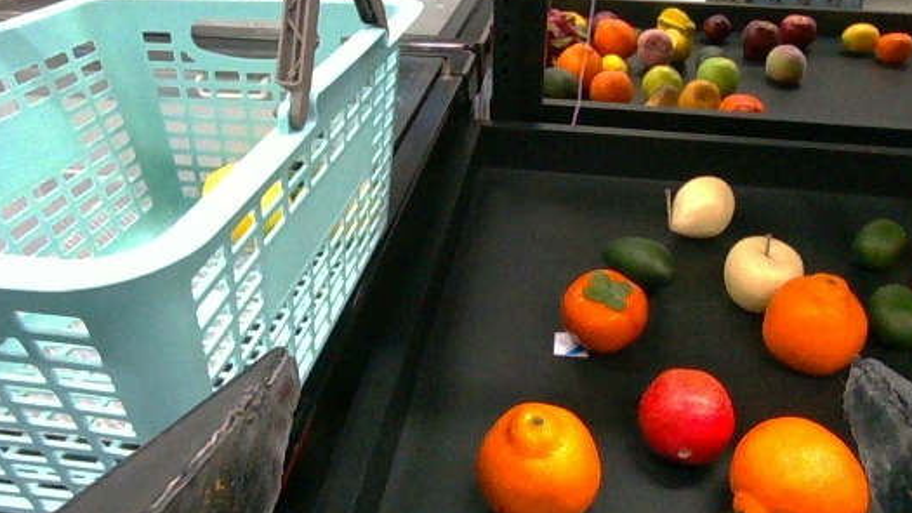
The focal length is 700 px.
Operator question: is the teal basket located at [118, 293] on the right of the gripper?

no

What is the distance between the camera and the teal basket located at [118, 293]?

219 mm

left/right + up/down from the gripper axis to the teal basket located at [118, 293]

left by 133 mm / down by 57 mm

